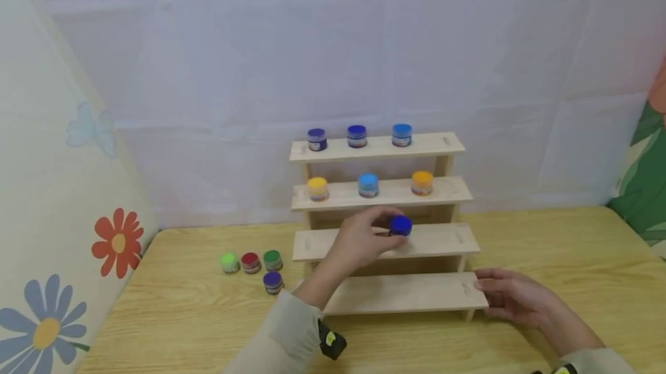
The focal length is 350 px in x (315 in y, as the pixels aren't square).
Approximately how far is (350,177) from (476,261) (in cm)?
29.3

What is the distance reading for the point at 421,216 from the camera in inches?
28.76

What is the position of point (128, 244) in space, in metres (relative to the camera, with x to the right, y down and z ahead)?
(-0.409, 0.127, 0.701)

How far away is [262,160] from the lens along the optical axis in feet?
2.20

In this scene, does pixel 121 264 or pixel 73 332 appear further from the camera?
pixel 121 264

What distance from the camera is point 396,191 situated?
1.942 feet

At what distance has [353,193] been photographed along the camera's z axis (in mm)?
599

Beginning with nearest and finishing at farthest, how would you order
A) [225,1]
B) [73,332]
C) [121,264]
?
[225,1]
[73,332]
[121,264]

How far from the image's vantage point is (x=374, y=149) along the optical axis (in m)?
0.60

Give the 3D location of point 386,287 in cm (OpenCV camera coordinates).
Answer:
(8.8, 17.9, 57.5)

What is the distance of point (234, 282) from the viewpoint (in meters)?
0.67

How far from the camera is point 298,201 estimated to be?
0.59 metres

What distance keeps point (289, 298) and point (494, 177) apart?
0.50 meters

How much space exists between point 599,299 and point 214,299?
2.164 feet

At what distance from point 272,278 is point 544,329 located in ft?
1.40

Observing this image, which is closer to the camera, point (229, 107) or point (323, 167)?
point (229, 107)

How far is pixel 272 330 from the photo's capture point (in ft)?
1.33

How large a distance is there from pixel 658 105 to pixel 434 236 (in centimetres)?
49.4

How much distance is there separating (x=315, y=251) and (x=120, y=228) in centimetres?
39.2

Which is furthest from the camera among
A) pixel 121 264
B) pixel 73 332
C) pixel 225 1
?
pixel 121 264

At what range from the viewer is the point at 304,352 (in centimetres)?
40.9

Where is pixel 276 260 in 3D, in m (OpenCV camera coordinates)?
(-0.109, 0.155, 0.673)

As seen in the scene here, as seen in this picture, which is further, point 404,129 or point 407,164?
point 407,164
